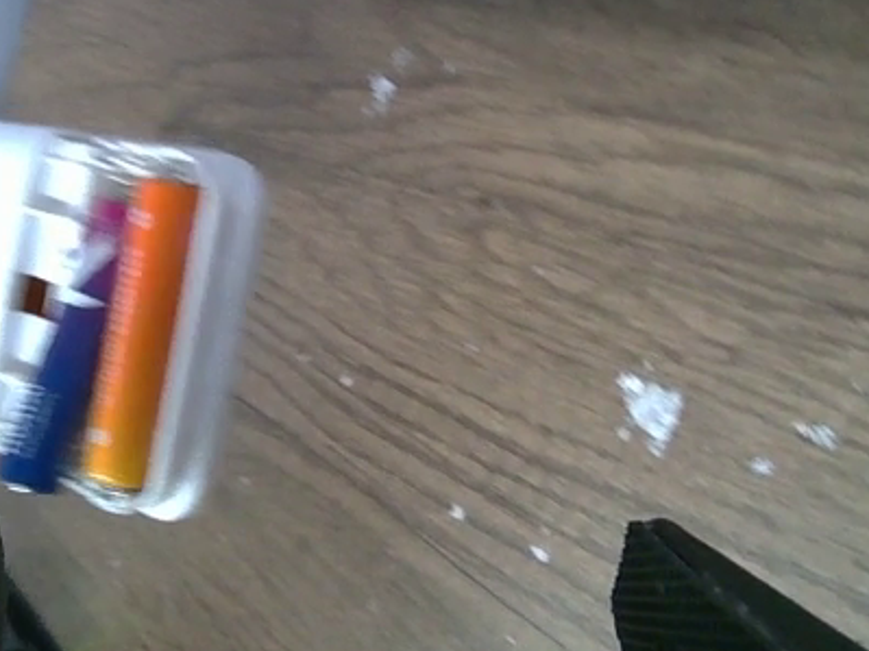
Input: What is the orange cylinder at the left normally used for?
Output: It looks like a battery, which is normally used to power small electronic devices.
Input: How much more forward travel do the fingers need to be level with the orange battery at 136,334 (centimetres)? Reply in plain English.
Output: 2.8 cm more.
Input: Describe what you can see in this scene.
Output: A whitish, see-through container holding batteries sits at the left on a brown wood-grain surface. Small white flecks are scattered over the surface. Dark, ridged gripper parts show at the bottom edge of the view.
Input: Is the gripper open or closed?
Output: The gripper looks open, with its dark fingers apart at the bottom corners of the view.
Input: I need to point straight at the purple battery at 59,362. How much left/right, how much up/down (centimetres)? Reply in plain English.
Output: Jog 3.7 cm left and 0.9 cm up.
